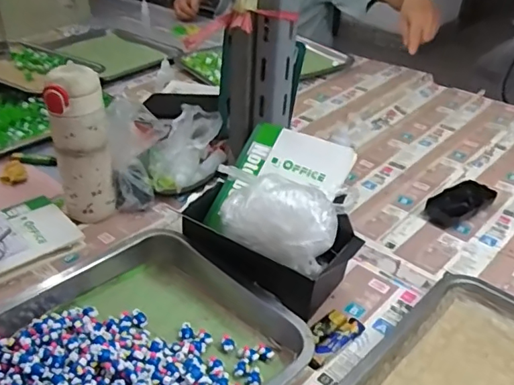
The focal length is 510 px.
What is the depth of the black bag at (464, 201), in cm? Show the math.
Edges: (428, 221), (486, 185)
True size ≈ 9.6 cm
Size in pixels = √((486 - 428)² + (221 - 185)²) = 68 px
Depth = focal length · true size / size in pixels = 510 · 9.6 / 68 = 72.0 cm
